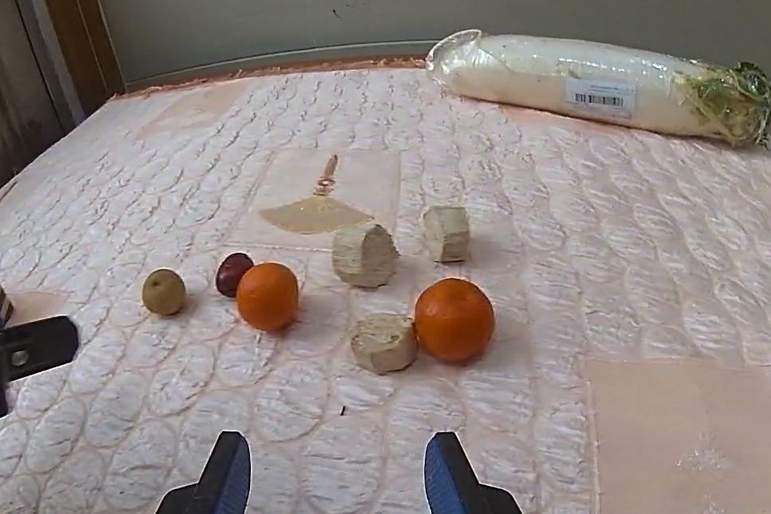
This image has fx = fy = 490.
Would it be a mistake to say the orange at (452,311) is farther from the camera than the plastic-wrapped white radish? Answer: yes
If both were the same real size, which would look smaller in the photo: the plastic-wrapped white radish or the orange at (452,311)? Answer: the plastic-wrapped white radish
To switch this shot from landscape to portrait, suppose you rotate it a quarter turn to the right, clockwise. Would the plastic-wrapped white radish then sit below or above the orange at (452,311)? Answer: below
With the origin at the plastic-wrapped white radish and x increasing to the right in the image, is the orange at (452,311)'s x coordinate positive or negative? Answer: negative
